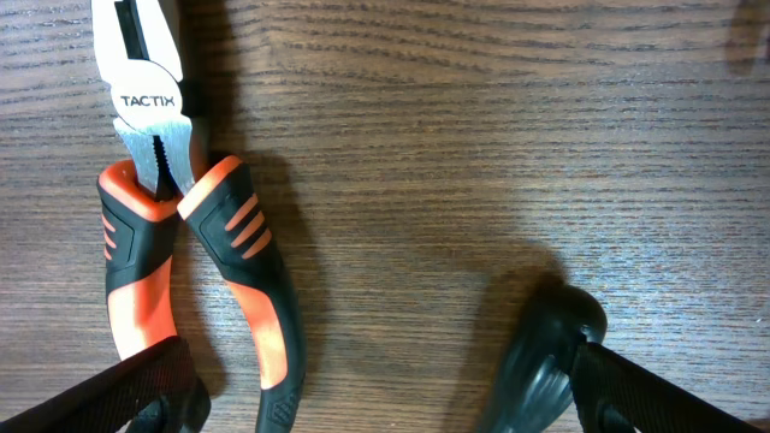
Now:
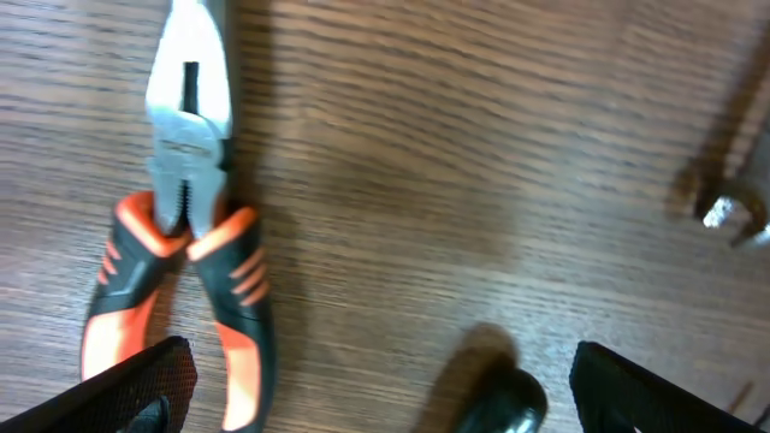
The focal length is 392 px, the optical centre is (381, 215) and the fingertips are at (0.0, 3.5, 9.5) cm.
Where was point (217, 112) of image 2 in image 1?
[165, 51]
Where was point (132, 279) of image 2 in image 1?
[135, 250]
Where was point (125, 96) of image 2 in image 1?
[86, 65]
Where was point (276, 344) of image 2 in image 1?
[295, 298]
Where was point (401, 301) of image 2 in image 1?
[420, 231]
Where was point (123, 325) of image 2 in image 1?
[139, 298]
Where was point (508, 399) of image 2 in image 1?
[559, 321]
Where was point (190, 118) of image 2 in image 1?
[141, 65]
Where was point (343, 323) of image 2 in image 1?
[362, 265]
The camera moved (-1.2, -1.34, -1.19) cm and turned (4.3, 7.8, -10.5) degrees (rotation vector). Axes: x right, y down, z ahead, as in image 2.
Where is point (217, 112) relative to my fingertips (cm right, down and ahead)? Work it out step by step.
Match in image 1: (165, 51)
Lens distortion: small
With the camera's turn undone = (165, 51) rotated by (-4.3, -7.8, 10.5) degrees = (133, 30)
Parallax in x = 133 - 217 = -84 px
Pixels from centre = 133 - 381 = -248 px
Depth = (focal length * move right - pixels from centre * move ahead) / parallax = (392 * (-1.2) - (-248) * (-1.19)) / (-84) = (-470.4 - 295.12) / (-84) = -765.52 / (-84) = 9.1 cm
Right of the camera = (x - centre x) * depth / focal length = (217 - 381) * 9.1 / 392 = -3.8 cm
Down from the camera = (y - centre y) * depth / focal length = (112 - 215) * 9.1 / 392 = -2.4 cm
Offset = (right, down, depth) - fingertips = (-3.8, -2.4, 9.1) - (0.0, 3.5, 9.5) = (-3.8, -5.9, -0.4) cm
Between the fingers? no
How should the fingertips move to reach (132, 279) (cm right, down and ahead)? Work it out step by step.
Match in image 1: (135, 250)
Lens distortion: small
With the camera's turn undone = (135, 250) rotated by (-4.3, -7.8, 10.5) degrees = (46, 229)
Parallax in x = 46 - 132 = -86 px
Pixels from centre = 46 - 381 = -335 px
Depth = (focal length * move right - pixels from centre * move ahead) / parallax = (392 * (-1.2) - (-335) * (-1.19)) / (-86) = (-470.4 - 398.65) / (-86) = -869.05 / (-86) = 10.1 cm
Right of the camera = (x - centre x) * depth / focal length = (132 - 381) * 10.1 / 392 = -6.4 cm
Down from the camera = (y - centre y) * depth / focal length = (279 - 215) * 10.1 / 392 = 1.6 cm
Offset = (right, down, depth) - fingertips = (-6.4, 1.6, 10.1) - (0.0, 3.5, 9.5) = (-6.4, -1.9, 0.6) cm
Between the fingers? no
